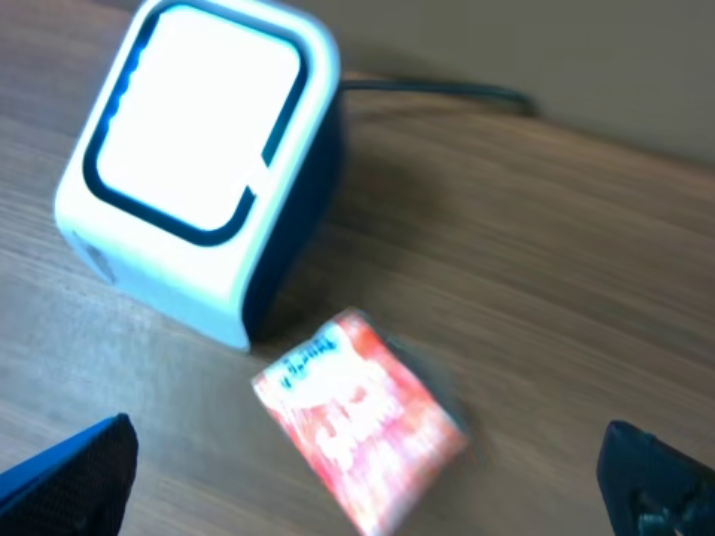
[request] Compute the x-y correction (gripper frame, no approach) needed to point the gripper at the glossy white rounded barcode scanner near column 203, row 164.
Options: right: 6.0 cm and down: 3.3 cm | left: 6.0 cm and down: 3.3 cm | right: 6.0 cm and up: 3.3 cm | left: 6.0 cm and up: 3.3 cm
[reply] left: 6.0 cm and up: 3.3 cm
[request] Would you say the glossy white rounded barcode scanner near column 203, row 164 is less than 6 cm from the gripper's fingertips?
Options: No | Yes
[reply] No
